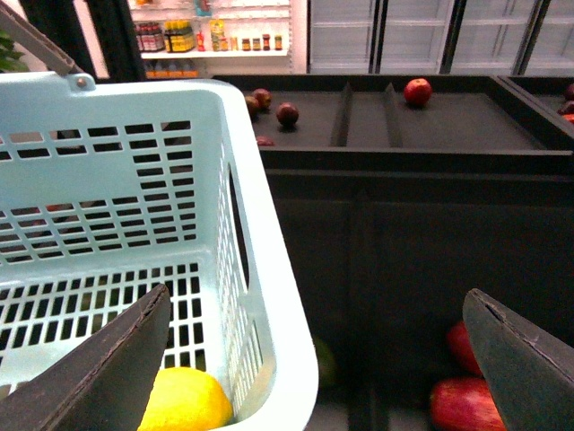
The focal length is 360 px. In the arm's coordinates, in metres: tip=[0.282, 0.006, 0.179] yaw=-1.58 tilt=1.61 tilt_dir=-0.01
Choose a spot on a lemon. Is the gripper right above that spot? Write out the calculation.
Lemon: at (208, 410)
Going straight down, the gripper lands at: (314, 412)
Offset right in the image ≈ -0.065 m
Offset up in the image ≈ 0.069 m
Image right, in the arm's axes = (cos(yaw), sin(yaw)) = (cos(-1.58), sin(-1.58)) = (-0.009, -1.000)
Image up, in the arm's axes = (-sin(yaw), cos(yaw)) = (1.000, -0.009)
Move = offset right × image right + offset up × image up = -0.065 × (-0.009, -1.000) + 0.069 × (1.000, -0.009) = (0.070, 0.064) m
New position = tip + move = (0.282, 0.006) + (0.070, 0.064) = (0.352, 0.070) m
Length of the move = √(0.070² + 0.064²) = 0.095 m
Lined up (within 0.02 m)? 0.095 ≥ 0.02, so no
